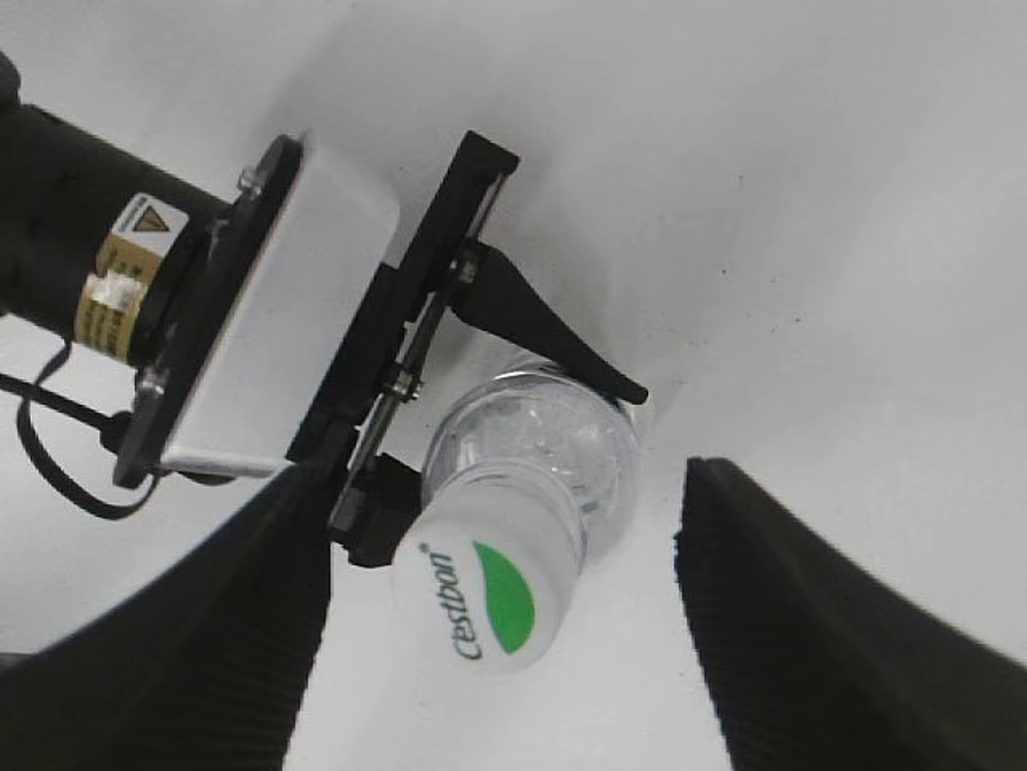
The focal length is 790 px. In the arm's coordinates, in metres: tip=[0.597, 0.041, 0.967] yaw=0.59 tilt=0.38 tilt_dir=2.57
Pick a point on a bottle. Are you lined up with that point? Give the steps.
Bottle: at (546, 442)
Spot straight below the gripper: (529, 480)
Error right in the image ≈ -0.001 m
Error up in the image ≈ -0.002 m
Image right, in the arm's axes = (cos(yaw), sin(yaw)) = (cos(0.59), sin(0.59)) = (0.831, 0.556)
Image up, in the arm's axes = (-sin(yaw), cos(yaw)) = (-0.556, 0.831)
Move = error right · image right + error up · image up = -0.001 · (0.831, 0.556) + (-0.002) · (-0.556, 0.831) = (0.000, -0.002) m
New position = tip + move = (0.597, 0.041) + (0.000, -0.002) = (0.597, 0.039) m
Length of the move = √(0.000² + (-0.002)²) = 0.002 m
Lined up (within 0.02 m)? 0.002 < 0.02, so yes
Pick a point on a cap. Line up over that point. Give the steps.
Cap: at (485, 599)
Spot straight below the gripper: (529, 480)
Error right in the image ≈ -0.006 m
Error up in the image ≈ -0.018 m
Image right, in the arm's axes = (cos(yaw), sin(yaw)) = (cos(0.59), sin(0.59)) = (0.831, 0.556)
Image up, in the arm's axes = (-sin(yaw), cos(yaw)) = (-0.556, 0.831)
Move = error right · image right + error up · image up = -0.006 · (0.831, 0.556) + (-0.018) · (-0.556, 0.831) = (0.005, -0.018) m
New position = tip + move = (0.597, 0.041) + (0.005, -0.018) = (0.602, 0.023) m
Length of the move = √(0.005² + (-0.018)²) = 0.019 m
Lined up before the move (within 0.02 m)? 0.019 < 0.02, so yes
